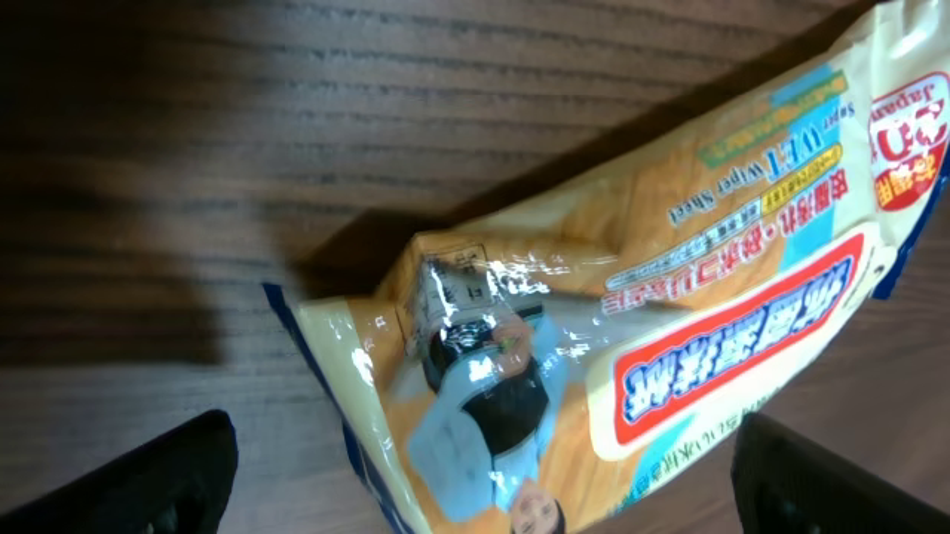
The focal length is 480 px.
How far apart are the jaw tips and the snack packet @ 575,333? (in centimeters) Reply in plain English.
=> The Euclidean distance from the gripper fingertips to the snack packet @ 575,333 is 3.0 centimeters.
